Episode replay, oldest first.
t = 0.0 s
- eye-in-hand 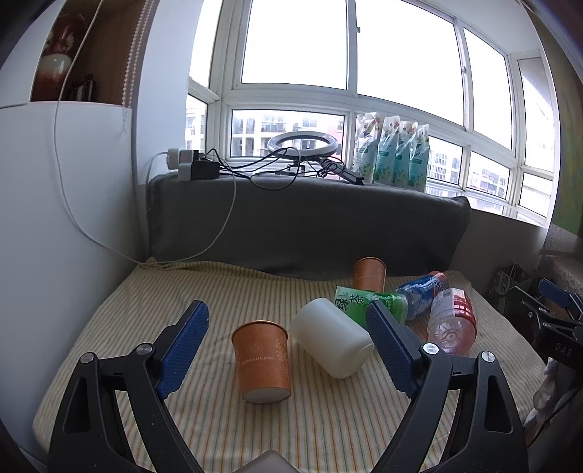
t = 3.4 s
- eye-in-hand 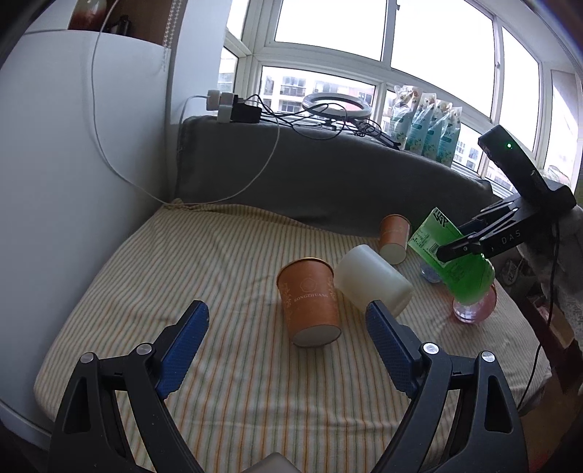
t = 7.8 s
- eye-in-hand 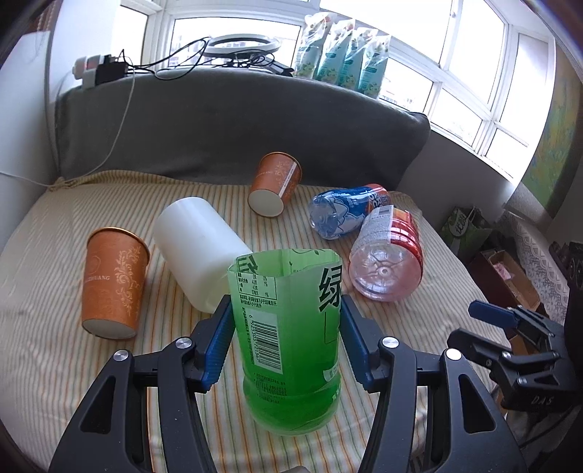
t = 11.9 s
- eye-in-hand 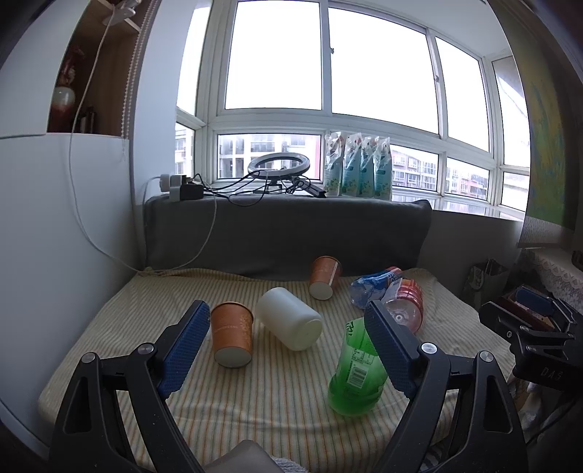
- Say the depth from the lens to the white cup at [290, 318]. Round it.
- 31cm
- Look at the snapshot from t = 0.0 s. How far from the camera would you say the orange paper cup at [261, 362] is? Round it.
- 20cm
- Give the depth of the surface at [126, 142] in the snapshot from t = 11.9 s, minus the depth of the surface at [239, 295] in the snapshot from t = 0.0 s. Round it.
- 6cm
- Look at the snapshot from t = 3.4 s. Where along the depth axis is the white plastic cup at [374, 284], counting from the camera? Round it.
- 25cm
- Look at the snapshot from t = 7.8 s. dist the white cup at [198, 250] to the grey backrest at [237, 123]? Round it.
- 28cm
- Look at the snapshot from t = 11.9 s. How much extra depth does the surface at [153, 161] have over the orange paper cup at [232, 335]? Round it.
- 34cm
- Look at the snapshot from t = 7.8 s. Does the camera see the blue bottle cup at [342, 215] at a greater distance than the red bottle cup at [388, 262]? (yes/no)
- yes
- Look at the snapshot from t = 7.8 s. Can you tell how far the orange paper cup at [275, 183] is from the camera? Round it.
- 29cm
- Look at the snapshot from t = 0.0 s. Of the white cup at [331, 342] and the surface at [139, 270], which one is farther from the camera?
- the surface at [139, 270]
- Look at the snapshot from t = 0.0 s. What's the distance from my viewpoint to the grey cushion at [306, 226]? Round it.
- 47cm
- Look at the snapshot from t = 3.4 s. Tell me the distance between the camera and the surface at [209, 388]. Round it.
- 17cm
